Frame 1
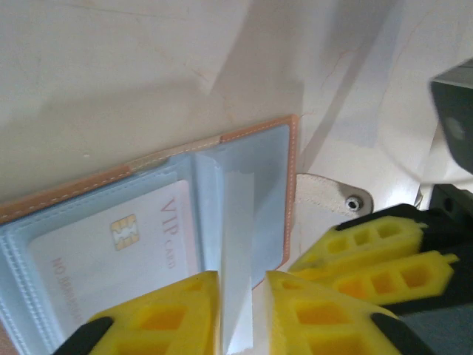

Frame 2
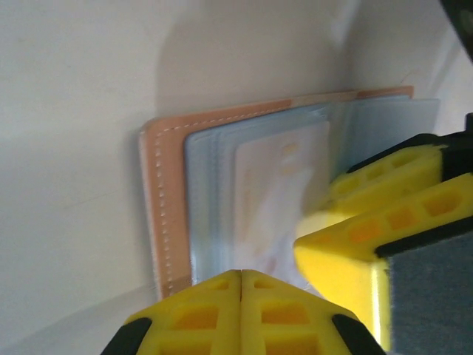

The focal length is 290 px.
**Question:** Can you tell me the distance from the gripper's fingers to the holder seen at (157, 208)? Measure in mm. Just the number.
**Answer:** 37

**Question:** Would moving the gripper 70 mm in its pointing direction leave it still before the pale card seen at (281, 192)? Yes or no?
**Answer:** no

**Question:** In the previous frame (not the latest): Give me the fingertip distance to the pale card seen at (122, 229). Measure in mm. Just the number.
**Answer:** 44

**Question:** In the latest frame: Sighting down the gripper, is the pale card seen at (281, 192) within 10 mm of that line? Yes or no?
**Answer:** no

